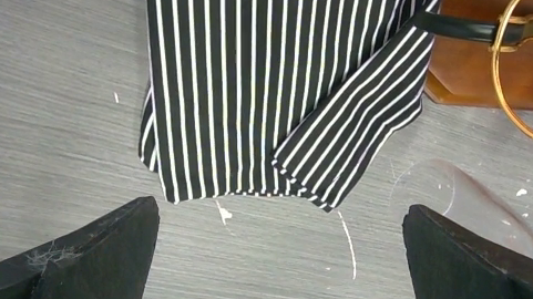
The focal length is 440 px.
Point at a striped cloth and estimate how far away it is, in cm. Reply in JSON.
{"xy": [289, 57], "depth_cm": 29.0}
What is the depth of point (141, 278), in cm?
13.3
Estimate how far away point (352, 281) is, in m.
0.41
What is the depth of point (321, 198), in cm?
31.9
